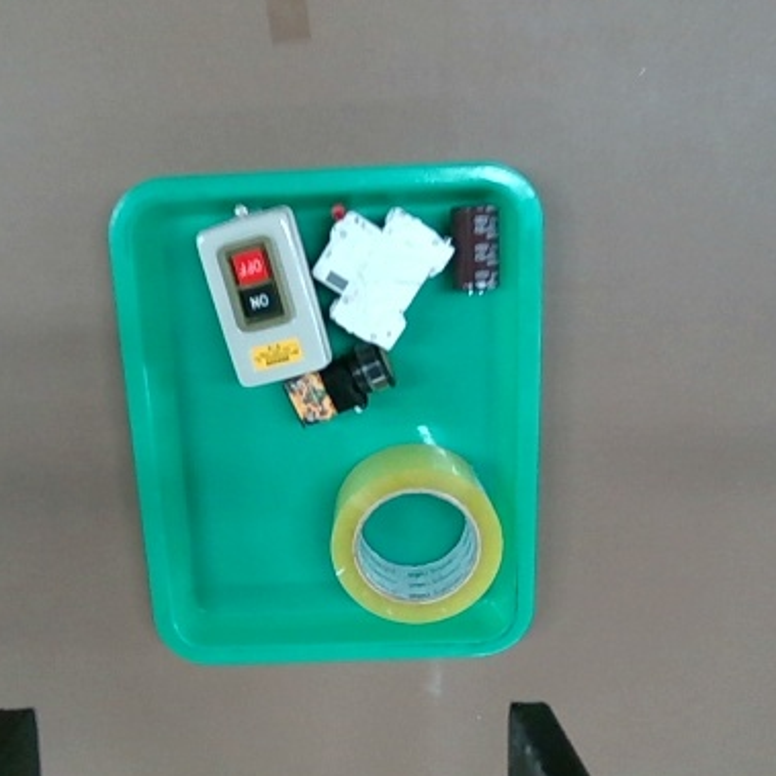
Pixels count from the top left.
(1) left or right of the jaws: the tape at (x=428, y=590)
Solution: Going by the photo, right.
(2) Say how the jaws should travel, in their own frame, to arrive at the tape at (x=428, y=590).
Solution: The gripper should go 3.1 in to the right, 3.3 in down and 14.4 in forward.
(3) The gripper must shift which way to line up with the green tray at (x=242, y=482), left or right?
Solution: Easy: left.
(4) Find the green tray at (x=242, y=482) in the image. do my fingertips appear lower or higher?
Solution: In the image, the fingertips appear lower than the green tray at (x=242, y=482).
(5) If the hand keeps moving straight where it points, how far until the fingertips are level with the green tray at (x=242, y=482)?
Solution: 15.3 in.
